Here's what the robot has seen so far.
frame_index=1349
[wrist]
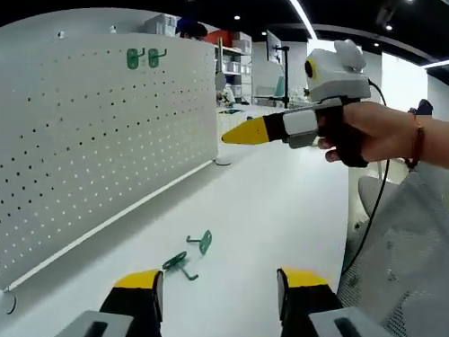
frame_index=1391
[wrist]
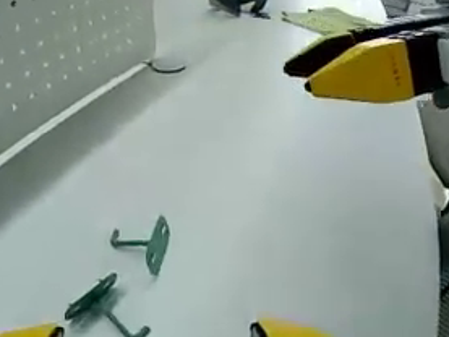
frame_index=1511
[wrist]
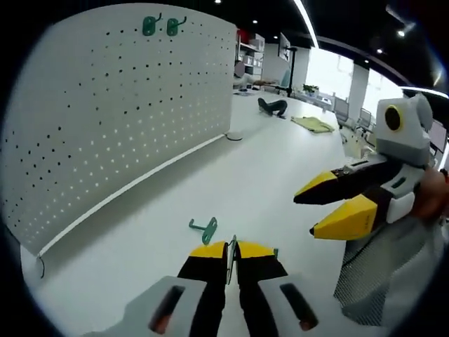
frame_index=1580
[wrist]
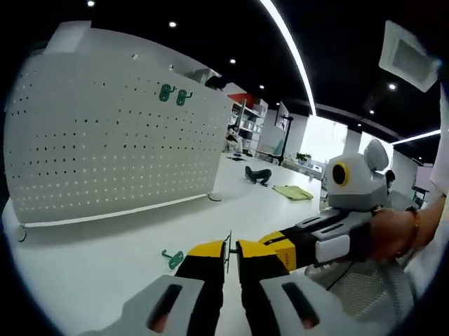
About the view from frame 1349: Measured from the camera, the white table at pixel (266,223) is 34.4 cm away.
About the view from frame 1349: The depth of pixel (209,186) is 46.9 cm.
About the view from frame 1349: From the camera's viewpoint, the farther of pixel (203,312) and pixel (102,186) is pixel (102,186).
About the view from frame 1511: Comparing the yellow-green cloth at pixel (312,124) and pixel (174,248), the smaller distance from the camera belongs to pixel (174,248).
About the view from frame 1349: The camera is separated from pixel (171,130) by 43.6 cm.
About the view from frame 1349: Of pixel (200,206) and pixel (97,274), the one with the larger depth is pixel (200,206).
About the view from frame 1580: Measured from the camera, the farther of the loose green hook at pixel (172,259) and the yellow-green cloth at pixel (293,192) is the yellow-green cloth.
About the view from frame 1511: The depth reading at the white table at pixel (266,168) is 35.0 cm.
